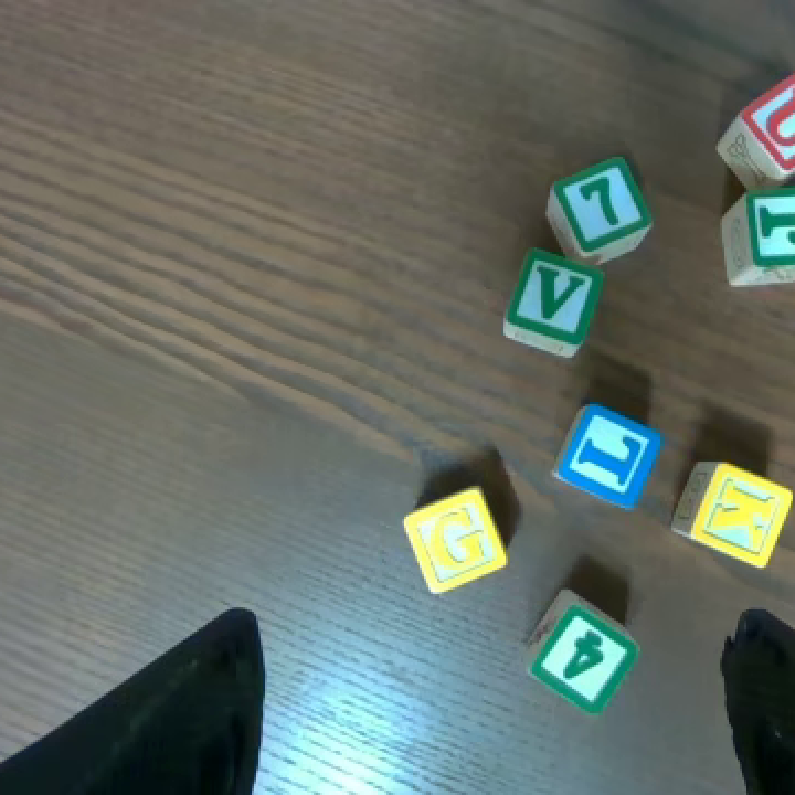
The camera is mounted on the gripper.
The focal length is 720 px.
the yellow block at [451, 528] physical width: 3.0 centimeters
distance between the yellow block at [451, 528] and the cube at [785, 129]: 19.6 centimeters
